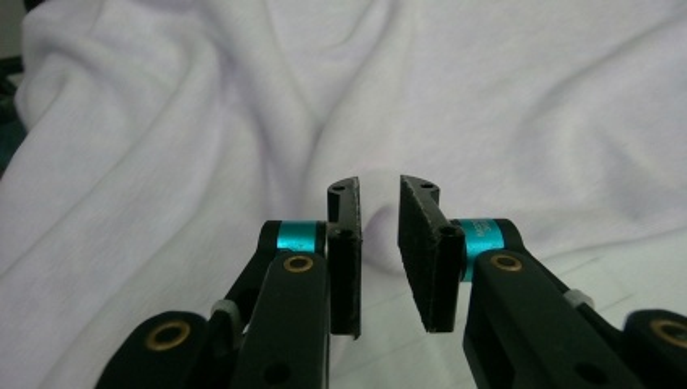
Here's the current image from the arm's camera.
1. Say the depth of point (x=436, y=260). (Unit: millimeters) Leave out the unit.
80
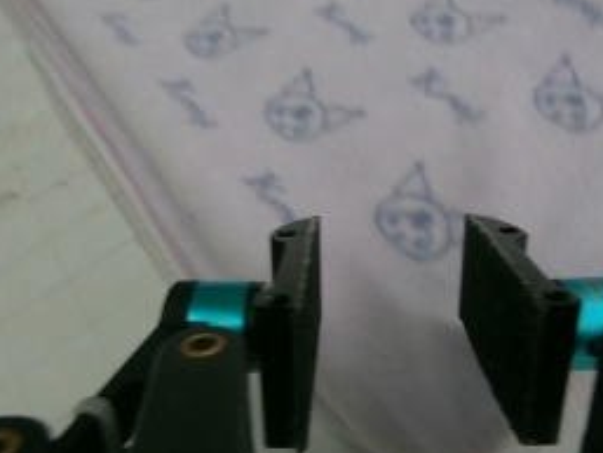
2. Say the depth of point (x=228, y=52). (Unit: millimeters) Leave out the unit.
201
